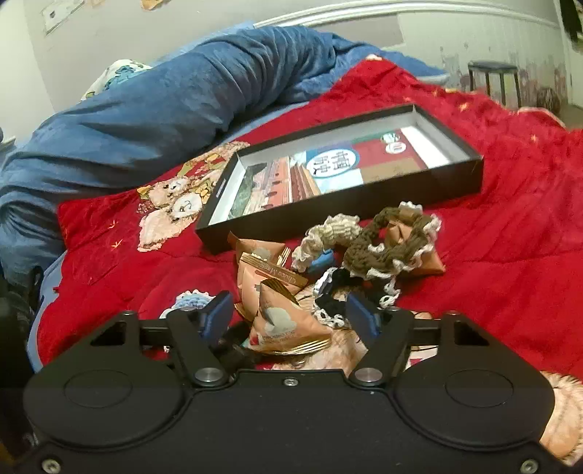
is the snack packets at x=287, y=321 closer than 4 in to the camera No
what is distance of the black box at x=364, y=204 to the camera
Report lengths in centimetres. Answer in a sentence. Looking through the camera, the black box at x=364, y=204 is about 27.0 cm away.
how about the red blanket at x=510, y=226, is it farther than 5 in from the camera Yes
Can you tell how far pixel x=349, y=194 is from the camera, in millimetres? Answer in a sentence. The range from the camera to pixel x=349, y=194 is 265 mm.
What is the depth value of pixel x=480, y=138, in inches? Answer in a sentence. From where the picture was taken, pixel x=480, y=138 is about 12.9 in away.
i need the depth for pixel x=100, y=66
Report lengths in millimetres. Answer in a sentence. From the viewpoint of this photo, pixel x=100, y=66 is 933 mm away.
